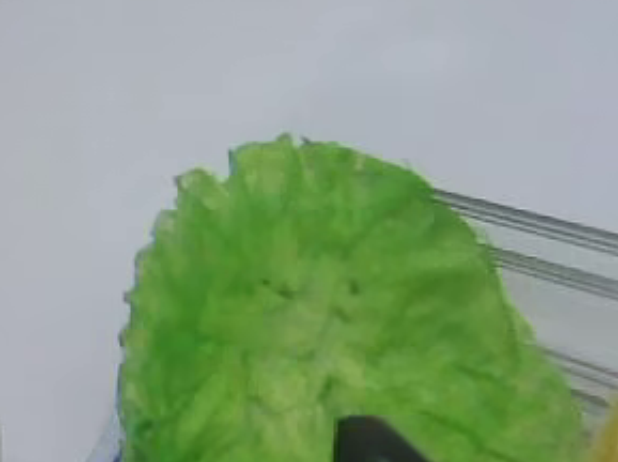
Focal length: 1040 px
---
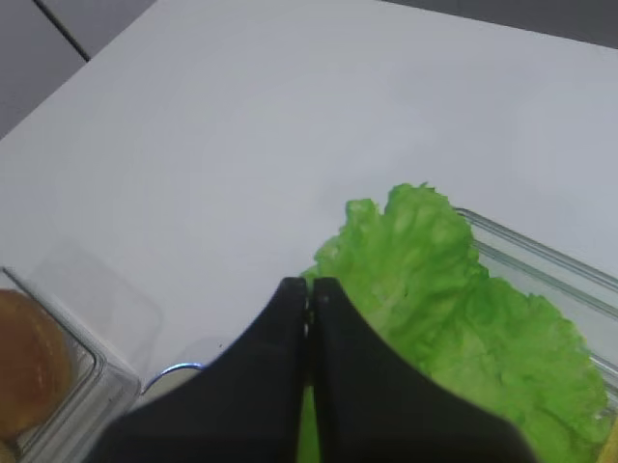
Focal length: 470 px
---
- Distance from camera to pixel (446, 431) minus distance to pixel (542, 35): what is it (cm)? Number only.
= -30.8
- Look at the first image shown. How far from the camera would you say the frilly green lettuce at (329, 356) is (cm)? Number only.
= 28.6
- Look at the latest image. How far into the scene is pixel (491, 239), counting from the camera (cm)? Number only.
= 26.6
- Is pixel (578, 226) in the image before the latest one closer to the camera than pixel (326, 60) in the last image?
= yep
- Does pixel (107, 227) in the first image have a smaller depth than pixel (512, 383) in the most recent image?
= nope
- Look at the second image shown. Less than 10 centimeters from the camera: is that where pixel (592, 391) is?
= nope
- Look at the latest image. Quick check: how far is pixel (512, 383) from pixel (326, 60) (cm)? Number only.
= 31.0
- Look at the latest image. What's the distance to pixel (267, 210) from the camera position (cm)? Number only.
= 34.9
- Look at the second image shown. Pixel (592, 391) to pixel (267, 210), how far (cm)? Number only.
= 22.6
